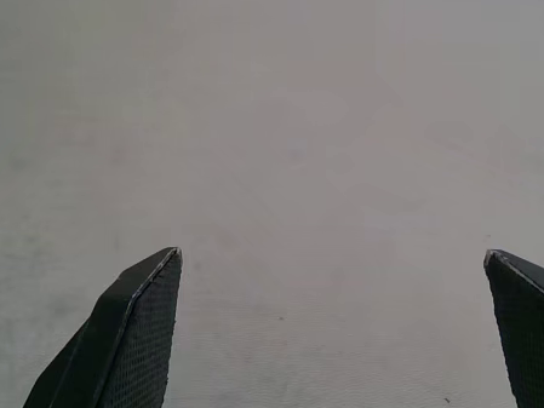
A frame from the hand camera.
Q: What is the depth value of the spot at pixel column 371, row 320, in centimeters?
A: 17.6 centimeters
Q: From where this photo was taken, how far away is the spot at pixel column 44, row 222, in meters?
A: 0.177 meters
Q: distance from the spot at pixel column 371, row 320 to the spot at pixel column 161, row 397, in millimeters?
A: 103 millimeters
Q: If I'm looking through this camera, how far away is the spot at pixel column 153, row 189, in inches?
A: 7.8 inches
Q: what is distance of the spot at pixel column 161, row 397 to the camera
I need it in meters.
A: 0.091 meters
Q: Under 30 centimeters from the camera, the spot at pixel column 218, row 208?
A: yes
